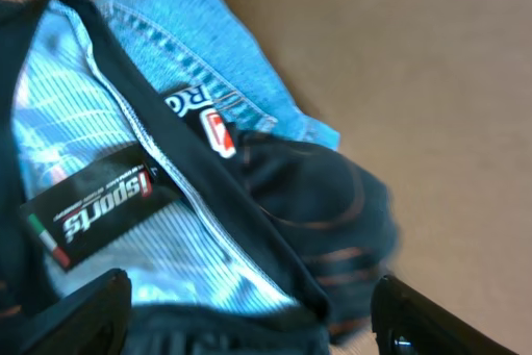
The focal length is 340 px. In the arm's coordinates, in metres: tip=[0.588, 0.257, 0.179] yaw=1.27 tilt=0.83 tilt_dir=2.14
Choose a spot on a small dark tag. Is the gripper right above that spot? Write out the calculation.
Small dark tag: at (78, 216)
Spot straight below the gripper: (171, 263)
Offset right in the picture ~ -0.036 m
Offset up in the picture ~ 0.019 m
Picture right, in the arm's axes = (cos(yaw), sin(yaw)) = (cos(1.27), sin(1.27)) = (0.296, 0.955)
Picture up, in the arm's axes = (-sin(yaw), cos(yaw)) = (-0.955, 0.296)
Move = offset right * picture right + offset up * picture up = -0.036 * (0.296, 0.955) + 0.019 * (-0.955, 0.296) = (-0.029, -0.029) m
Goal = tip + move = (0.588, 0.257) + (-0.029, -0.029) = (0.559, 0.228) m
Length of the move = sqrt((-0.029)**2 + (-0.029)**2) = 0.041 m
Lined up (within 0.02 m)? 0.041 >= 0.02, so no
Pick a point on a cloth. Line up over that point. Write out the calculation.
Cloth: at (256, 193)
Spot straight below the gripper: (171, 263)
Offset right in the picture ~ 0.031 m
Offset up in the picture ~ 0.029 m
Picture right, in the arm's axes = (cos(yaw), sin(yaw)) = (cos(1.27), sin(1.27)) = (0.296, 0.955)
Picture up, in the arm's axes = (-sin(yaw), cos(yaw)) = (-0.955, 0.296)
Move = offset right * picture right + offset up * picture up = 0.031 * (0.296, 0.955) + 0.029 * (-0.955, 0.296) = (-0.019, 0.038) m
Goal = tip + move = (0.588, 0.257) + (-0.019, 0.038) = (0.569, 0.295) m
Length of the move = sqrt((-0.019)**2 + 0.038**2) = 0.042 m
Already lined up (within 0.02 m)? 0.042 >= 0.02, so no
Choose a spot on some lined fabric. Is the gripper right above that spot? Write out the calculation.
Lined fabric: at (71, 127)
Spot straight below the gripper: (171, 263)
Offset right in the picture ~ -0.041 m
Offset up in the picture ~ 0.053 m
Picture right, in the arm's axes = (cos(yaw), sin(yaw)) = (cos(1.27), sin(1.27)) = (0.296, 0.955)
Picture up, in the arm's axes = (-sin(yaw), cos(yaw)) = (-0.955, 0.296)
Move = offset right * picture right + offset up * picture up = -0.041 * (0.296, 0.955) + 0.053 * (-0.955, 0.296) = (-0.063, -0.023) m
Goal = tip + move = (0.588, 0.257) + (-0.063, -0.023) = (0.525, 0.234) m
Length of the move = sqrt((-0.063)**2 + (-0.023)**2) = 0.067 m
Lined up (within 0.02 m)? 0.067 >= 0.02, so no
